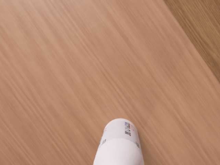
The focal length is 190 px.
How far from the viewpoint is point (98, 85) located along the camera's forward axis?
0.962ft

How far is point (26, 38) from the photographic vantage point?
0.971 feet

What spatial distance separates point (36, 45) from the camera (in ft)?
0.970

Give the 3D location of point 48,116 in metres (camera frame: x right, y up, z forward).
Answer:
(-0.095, -0.052, 0.302)

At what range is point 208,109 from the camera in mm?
284

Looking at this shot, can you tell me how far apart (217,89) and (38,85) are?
273mm

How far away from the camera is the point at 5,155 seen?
31.2cm

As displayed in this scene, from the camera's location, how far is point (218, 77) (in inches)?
41.68

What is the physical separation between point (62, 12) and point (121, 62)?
115mm

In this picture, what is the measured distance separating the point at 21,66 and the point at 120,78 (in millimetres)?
153

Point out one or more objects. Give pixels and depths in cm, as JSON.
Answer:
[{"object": "bottle", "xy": [119, 145], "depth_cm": 19.4}]

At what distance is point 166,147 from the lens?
29.2cm

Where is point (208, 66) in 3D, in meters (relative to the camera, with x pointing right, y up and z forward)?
(0.148, 0.024, 0.279)

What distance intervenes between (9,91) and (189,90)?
0.277 meters

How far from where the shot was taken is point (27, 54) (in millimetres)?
298

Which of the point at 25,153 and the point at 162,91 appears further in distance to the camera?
the point at 25,153
